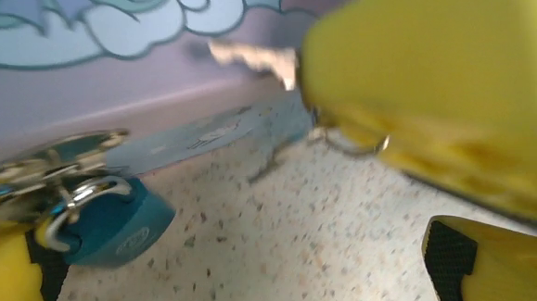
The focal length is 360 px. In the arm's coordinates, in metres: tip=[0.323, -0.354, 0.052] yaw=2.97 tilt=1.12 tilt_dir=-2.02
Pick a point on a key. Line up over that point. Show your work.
Key: pixel (253, 58)
Going straight down, the gripper lands at: (245, 233)
Gap right in the picture: about -0.021 m (measured parallel to the ground, though from here the point appears right of the landing spot)
Gap up in the picture: about 0.021 m
Picture right, in the arm's axes = (cos(yaw), sin(yaw)) = (cos(2.97), sin(2.97)) = (-0.985, 0.171)
Picture up, in the arm's axes = (-sin(yaw), cos(yaw)) = (-0.171, -0.985)
Move = gap right * picture right + gap up * picture up = -0.021 * (-0.985, 0.171) + 0.021 * (-0.171, -0.985) = (0.017, -0.024) m
Goal = tip + move = (0.323, -0.354) + (0.017, -0.024) = (0.340, -0.378) m
Distance to move = sqrt(0.017^2 + (-0.024)^2) = 0.029 m
Lined up to begin with (within 0.02 m)? 0.029 >= 0.02, so no
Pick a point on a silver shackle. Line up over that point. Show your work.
Silver shackle: pixel (86, 194)
Going straight down, the gripper lands at: (245, 233)
Gap right in the picture: about -0.040 m
Gap up in the picture: about 0.003 m
Picture right, in the arm's axes = (cos(yaw), sin(yaw)) = (cos(2.97), sin(2.97)) = (-0.985, 0.171)
Picture up, in the arm's axes = (-sin(yaw), cos(yaw)) = (-0.171, -0.985)
Move = gap right * picture right + gap up * picture up = -0.040 * (-0.985, 0.171) + 0.003 * (-0.171, -0.985) = (0.039, -0.010) m
Goal = tip + move = (0.323, -0.354) + (0.039, -0.010) = (0.362, -0.364) m
Distance to move = sqrt(0.039^2 + (-0.010)^2) = 0.040 m
Lined up to begin with (within 0.02 m)? 0.040 >= 0.02, so no
